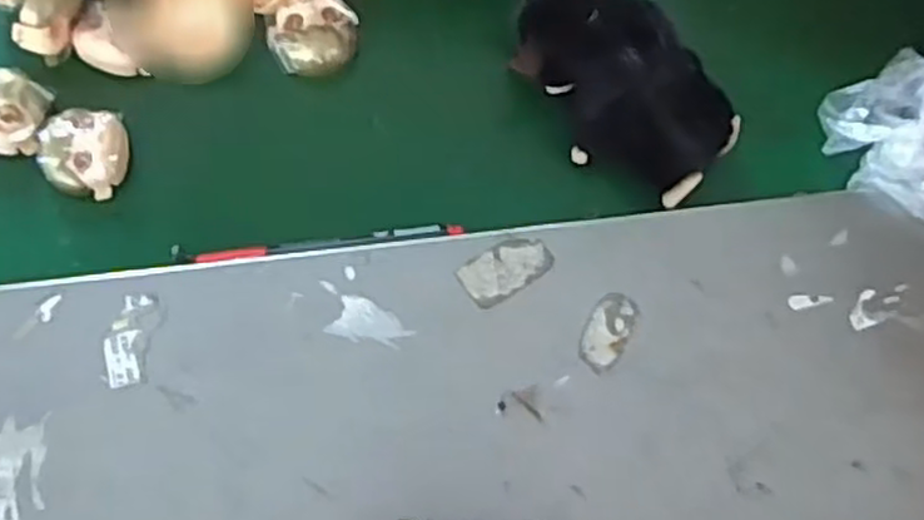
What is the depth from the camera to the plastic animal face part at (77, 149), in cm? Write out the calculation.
Edge pixels: (35, 155), (131, 155)
Actual size parallel to the image plane ≈ 5.3 cm
Size in the image = 131 − 35 = 96 px
Focal length ≈ 870 px
Distance = focal length × actual size / size in the image = 870 × 5.3 / 96 = 48.0 cm
